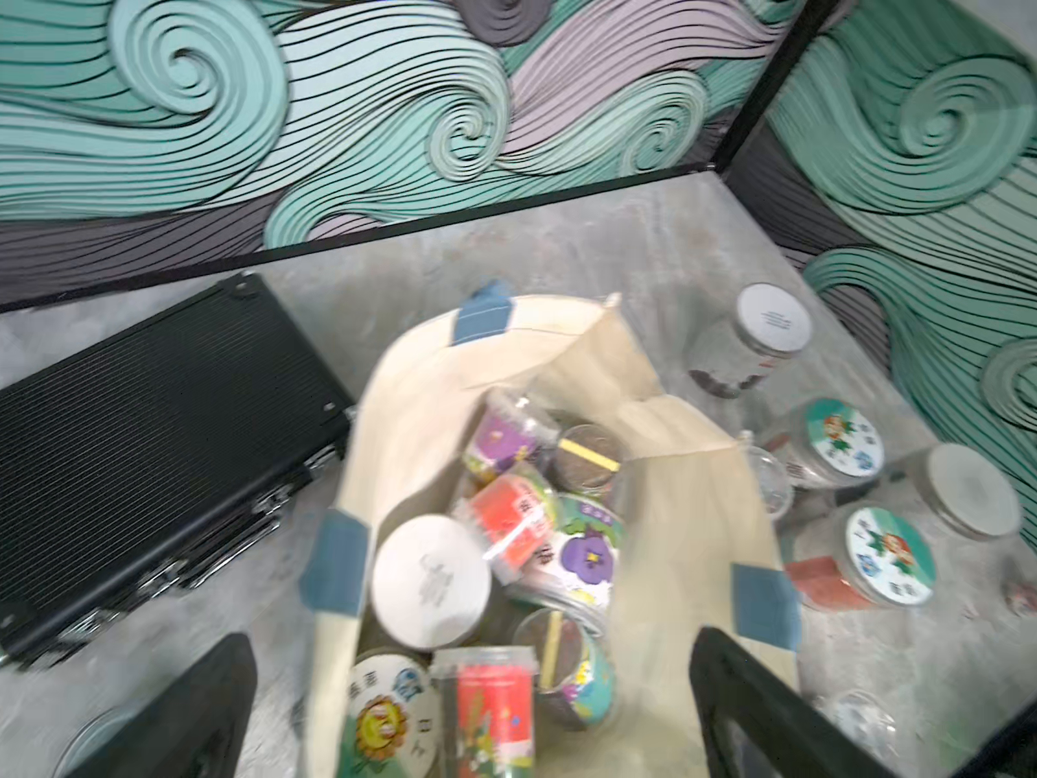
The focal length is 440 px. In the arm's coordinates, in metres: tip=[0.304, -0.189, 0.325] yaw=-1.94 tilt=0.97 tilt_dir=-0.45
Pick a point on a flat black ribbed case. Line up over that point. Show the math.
Flat black ribbed case: at (128, 459)
Going straight down, the gripper lands at: (433, 647)
Offset right in the image: about -0.250 m
Offset up in the image: about 0.126 m
Image right, in the arm's axes = (cos(yaw), sin(yaw)) = (cos(-1.94), sin(-1.94)) = (-0.361, -0.933)
Image up, in the arm's axes = (-sin(yaw), cos(yaw)) = (0.933, -0.361)
Move = offset right * image right + offset up * image up = -0.250 * (-0.361, -0.933) + 0.126 * (0.933, -0.361) = (0.208, 0.188) m
Target = tip + move = (0.304, -0.189) + (0.208, 0.188) = (0.512, -0.001) m
Length of the move = sqrt(0.208^2 + 0.188^2) = 0.280 m
Already lined up (within 0.02 m)? 0.280 >= 0.02, so no
